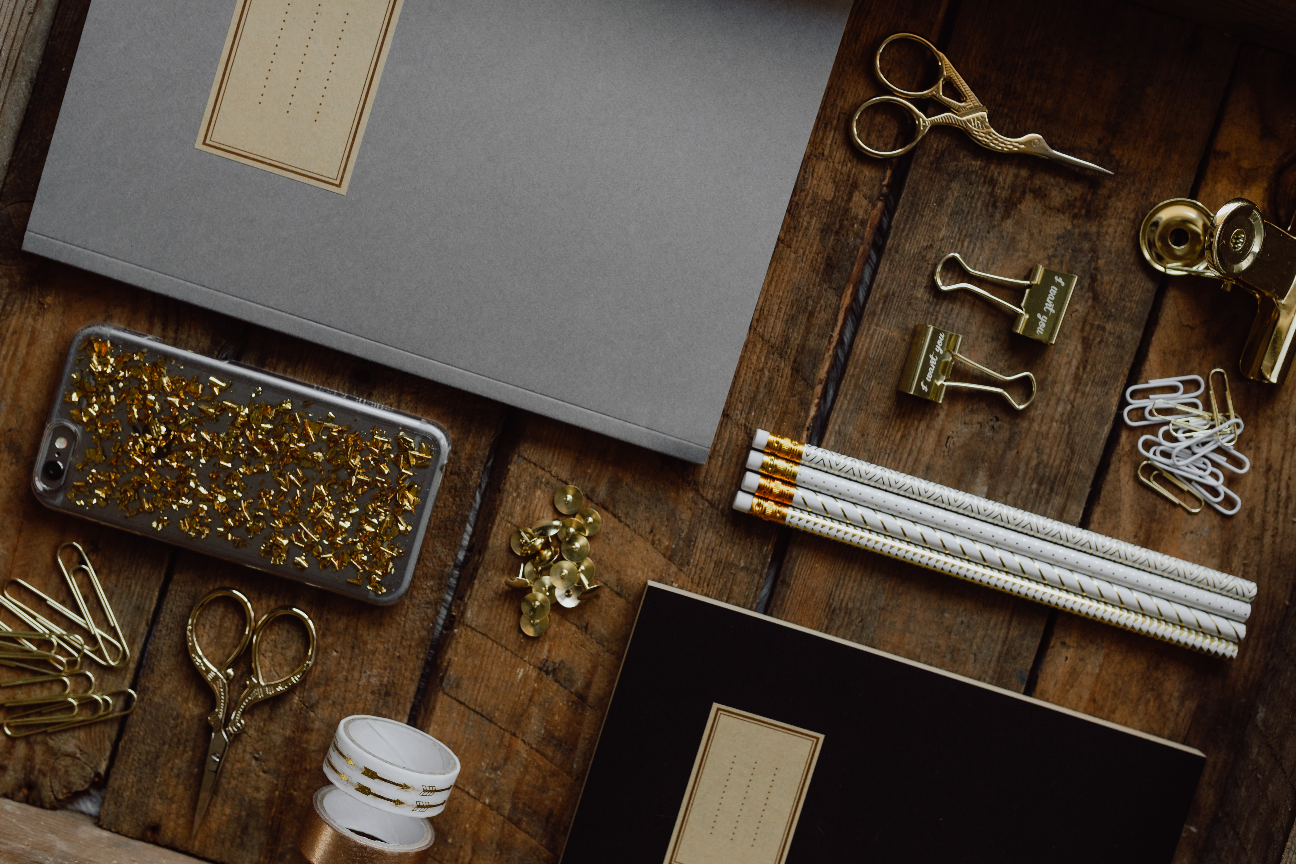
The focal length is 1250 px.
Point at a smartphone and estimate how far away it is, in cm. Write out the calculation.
Pixel: (241, 464)
Opposite edges: (54, 409), (428, 514)
Size in the image = √((428 − 54)² + (514 − 409)²) = 388 px
Real size ≈ 13.8 cm
Distance = focal length × real size ÷ size in the image = 1250 × 13.8 ÷ 388 = 44.5 cm
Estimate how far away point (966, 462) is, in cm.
46.9
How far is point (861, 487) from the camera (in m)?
0.454
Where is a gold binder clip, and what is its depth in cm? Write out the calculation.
Pixel: (941, 365)
Opposite edges: (909, 356), (1034, 394)
Size in the image = √((1034 − 909)² + (394 − 356)²) = 131 px
Real size ≈ 4.8 cm
Distance = focal length × real size ÷ size in the image = 1250 × 4.8 ÷ 131 = 45.8 cm
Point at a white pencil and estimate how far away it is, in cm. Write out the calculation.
Pixel: (982, 577)
Opposite edges: (738, 499), (1235, 654)
Size in the image = √((1235 − 738)² + (654 − 499)²) = 521 px
Real size ≈ 19.0 cm
Distance = focal length × real size ÷ size in the image = 1250 × 19.0 ÷ 521 = 45.6 cm
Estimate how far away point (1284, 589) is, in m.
0.476
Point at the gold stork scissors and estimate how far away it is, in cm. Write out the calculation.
Pixel: (954, 115)
Opposite edges: (874, 69), (1109, 172)
Size in the image = √((1109 − 874)² + (172 − 69)²) = 257 px
Real size ≈ 9.5 cm
Distance = focal length × real size ÷ size in the image = 1250 × 9.5 ÷ 257 = 46.2 cm
